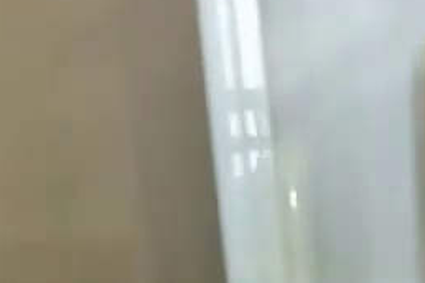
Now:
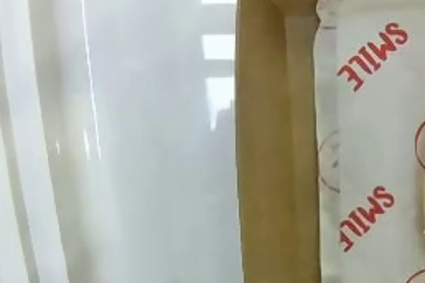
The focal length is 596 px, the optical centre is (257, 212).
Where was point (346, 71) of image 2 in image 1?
out of view
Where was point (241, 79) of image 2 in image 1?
out of view
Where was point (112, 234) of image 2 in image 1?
[309, 244]
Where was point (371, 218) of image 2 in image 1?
out of view
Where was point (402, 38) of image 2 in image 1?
out of view
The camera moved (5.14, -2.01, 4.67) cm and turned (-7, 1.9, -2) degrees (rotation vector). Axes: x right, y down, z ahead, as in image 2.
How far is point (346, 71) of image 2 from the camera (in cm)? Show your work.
Match in image 1: out of view, so can't triangulate
Depth ≈ 14.9 cm
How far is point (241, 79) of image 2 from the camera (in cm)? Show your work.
Match in image 1: out of view, so can't triangulate
Depth ≈ 12.6 cm
